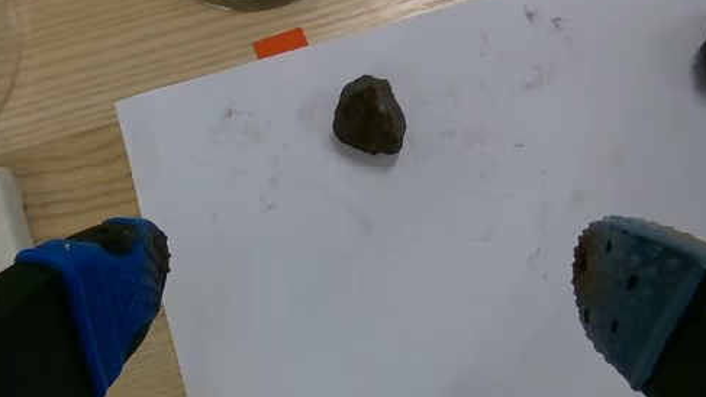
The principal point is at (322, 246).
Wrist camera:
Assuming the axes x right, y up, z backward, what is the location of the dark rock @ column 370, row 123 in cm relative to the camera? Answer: (1.7, 4.3, -19.8)
